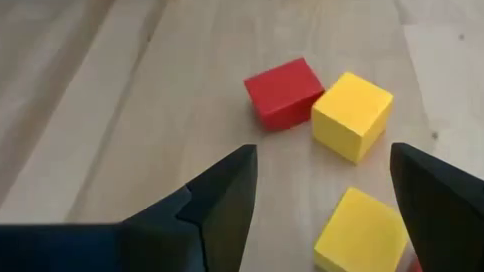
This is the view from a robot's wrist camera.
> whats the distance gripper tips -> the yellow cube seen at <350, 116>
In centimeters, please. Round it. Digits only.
5
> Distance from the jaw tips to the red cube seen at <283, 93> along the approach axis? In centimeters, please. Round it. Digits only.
7
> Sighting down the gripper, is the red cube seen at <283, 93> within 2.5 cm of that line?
Yes
